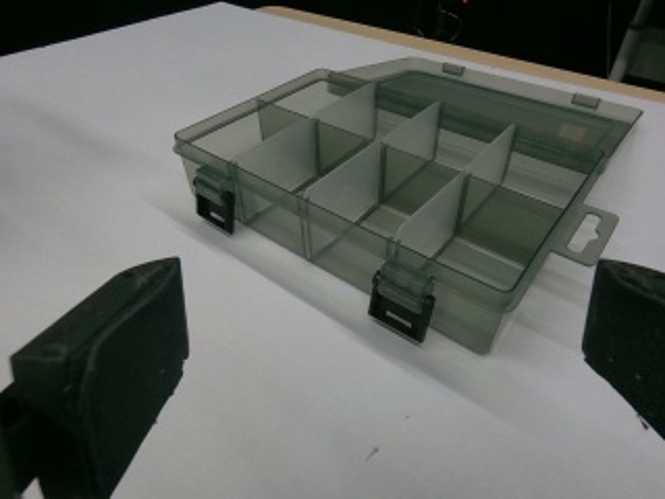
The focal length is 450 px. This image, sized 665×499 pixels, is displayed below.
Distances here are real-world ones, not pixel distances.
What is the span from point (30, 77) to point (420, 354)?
0.444 meters

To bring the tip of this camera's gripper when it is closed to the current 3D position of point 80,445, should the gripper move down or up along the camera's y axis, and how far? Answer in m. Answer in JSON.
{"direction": "down", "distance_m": 0.019}

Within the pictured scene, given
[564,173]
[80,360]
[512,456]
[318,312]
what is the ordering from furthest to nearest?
[564,173] → [318,312] → [512,456] → [80,360]

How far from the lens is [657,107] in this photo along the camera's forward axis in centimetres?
36.1

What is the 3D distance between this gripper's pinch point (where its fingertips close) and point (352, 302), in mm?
103

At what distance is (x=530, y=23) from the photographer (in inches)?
63.29

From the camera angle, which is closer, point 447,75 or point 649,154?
point 649,154

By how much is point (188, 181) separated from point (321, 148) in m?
0.082

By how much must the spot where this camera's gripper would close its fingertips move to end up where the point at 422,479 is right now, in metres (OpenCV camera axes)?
(0.019, 0.072, 0.041)

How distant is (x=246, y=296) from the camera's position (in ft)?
0.710

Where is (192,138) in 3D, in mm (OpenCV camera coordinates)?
(-79, -63, 256)

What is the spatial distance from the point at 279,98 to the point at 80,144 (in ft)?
0.502

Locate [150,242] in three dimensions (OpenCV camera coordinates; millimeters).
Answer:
(-99, -4, 248)

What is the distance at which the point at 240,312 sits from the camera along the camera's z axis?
0.687 feet

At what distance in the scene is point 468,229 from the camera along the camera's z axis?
0.768 ft

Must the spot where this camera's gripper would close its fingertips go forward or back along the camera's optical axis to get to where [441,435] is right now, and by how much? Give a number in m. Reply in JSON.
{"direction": "forward", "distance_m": 0.052}

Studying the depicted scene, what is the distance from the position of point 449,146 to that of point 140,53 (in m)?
0.356

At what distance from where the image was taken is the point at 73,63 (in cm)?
45.3

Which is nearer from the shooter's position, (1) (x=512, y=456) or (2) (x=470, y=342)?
(1) (x=512, y=456)

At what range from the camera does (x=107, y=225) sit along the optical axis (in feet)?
0.850

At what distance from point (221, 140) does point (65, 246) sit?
0.104m

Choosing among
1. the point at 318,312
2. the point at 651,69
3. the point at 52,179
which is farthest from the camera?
the point at 651,69

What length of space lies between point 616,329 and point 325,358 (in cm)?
12.6

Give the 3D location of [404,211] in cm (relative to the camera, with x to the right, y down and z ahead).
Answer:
(4.1, -2.2, 25.8)

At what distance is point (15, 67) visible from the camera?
445 millimetres

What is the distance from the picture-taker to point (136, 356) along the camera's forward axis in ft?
0.228
